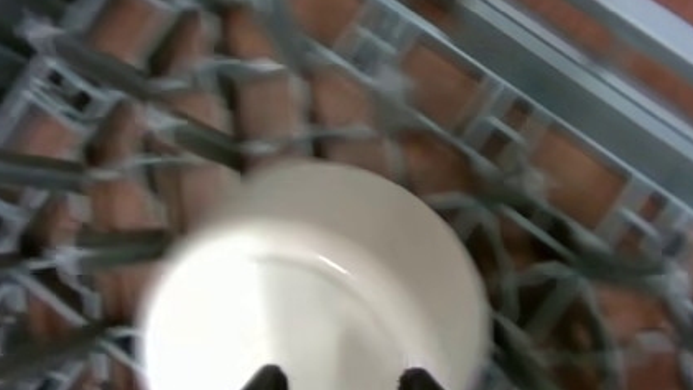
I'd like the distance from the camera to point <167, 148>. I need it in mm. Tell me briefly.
Along the camera's viewing axis, point <167, 148> is 250 mm out.
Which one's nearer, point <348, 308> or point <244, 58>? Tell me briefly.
From the camera's viewpoint, the closer of point <348, 308> and point <244, 58> is point <348, 308>.
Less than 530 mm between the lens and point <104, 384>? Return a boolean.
true
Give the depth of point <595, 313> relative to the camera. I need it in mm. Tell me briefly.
The range from the camera to point <595, 313> is 231 mm.
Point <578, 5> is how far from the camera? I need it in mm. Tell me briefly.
In this image, the depth of point <578, 5> is roughly 159 mm.
